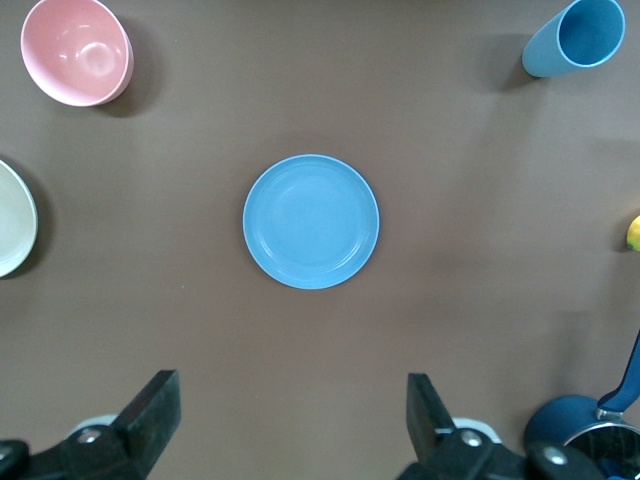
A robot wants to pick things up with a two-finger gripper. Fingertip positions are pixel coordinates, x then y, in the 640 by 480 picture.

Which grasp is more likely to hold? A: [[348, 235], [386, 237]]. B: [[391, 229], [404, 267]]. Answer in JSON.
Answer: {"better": "A", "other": "misses"}

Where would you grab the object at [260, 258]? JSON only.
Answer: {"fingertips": [[284, 287], [296, 259]]}

